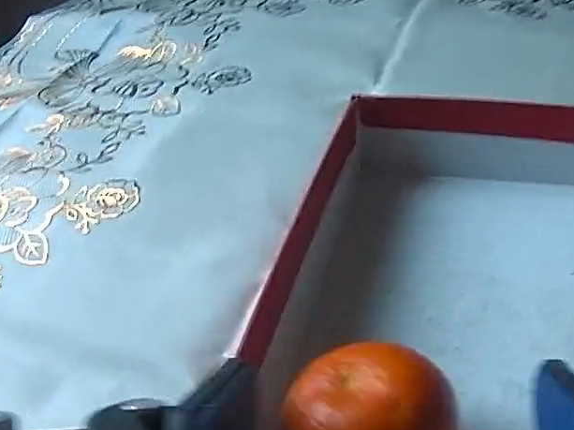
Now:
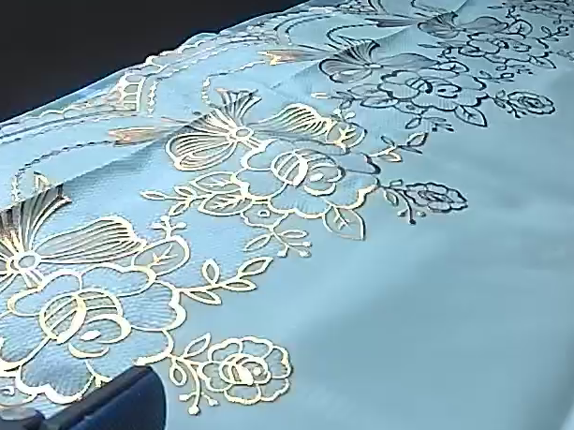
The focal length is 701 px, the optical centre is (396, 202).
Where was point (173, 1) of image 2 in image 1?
out of view
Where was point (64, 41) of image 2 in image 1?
out of view
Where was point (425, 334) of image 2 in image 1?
out of view
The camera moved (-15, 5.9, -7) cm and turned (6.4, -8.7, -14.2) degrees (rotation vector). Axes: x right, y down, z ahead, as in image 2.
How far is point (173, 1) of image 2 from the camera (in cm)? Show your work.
Same point in image 1: out of view, so can't triangulate
Depth ≈ 74.9 cm
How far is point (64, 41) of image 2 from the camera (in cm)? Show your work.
Same point in image 1: out of view, so can't triangulate
Depth ≈ 69.4 cm
